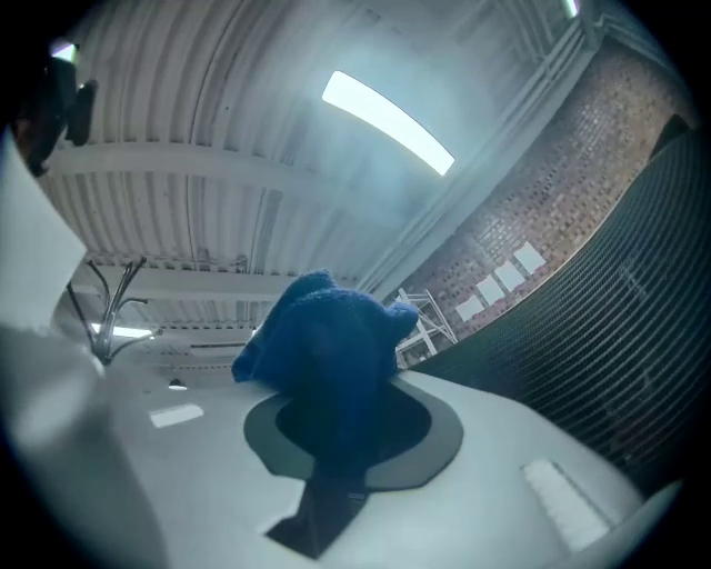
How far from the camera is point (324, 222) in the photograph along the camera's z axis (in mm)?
2015

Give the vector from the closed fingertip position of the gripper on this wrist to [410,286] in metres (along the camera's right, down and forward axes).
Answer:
(0.817, 0.014, 2.417)

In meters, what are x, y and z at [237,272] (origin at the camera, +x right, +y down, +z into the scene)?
(-1.722, -0.128, 2.083)

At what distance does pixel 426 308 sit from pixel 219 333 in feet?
13.98

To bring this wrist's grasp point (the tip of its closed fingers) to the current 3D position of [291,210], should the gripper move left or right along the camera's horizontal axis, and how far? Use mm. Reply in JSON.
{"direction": "left", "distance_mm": 736}

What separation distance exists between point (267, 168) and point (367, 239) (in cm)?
168.6

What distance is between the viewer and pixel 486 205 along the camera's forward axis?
1619 mm

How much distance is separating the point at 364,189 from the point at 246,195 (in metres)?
1.27

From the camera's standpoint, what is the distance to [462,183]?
5.053 ft

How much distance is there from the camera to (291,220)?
181.7 cm

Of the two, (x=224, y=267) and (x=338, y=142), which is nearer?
(x=338, y=142)

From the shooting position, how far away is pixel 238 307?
268.7 centimetres

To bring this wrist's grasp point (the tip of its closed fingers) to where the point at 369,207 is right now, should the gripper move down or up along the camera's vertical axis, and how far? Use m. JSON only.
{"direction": "up", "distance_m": 0.860}

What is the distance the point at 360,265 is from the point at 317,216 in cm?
130.8

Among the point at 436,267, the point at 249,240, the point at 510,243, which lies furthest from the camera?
the point at 436,267

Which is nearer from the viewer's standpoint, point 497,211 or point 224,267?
point 497,211

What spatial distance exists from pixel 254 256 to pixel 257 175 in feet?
4.01

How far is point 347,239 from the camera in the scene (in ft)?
7.82

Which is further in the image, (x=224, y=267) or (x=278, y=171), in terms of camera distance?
(x=224, y=267)

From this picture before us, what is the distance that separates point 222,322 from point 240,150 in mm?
3258

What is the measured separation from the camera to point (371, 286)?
288.4 centimetres

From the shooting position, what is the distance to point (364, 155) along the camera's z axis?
1.44m

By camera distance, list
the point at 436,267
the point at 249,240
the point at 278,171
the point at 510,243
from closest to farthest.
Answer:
the point at 278,171 → the point at 510,243 → the point at 249,240 → the point at 436,267

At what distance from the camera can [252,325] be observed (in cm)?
333.6

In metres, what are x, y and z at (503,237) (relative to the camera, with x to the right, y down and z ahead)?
(1.615, -0.494, 1.480)

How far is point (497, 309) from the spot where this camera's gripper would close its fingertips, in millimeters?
2112

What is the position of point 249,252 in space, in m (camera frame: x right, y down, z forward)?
(-1.404, -0.375, 1.927)
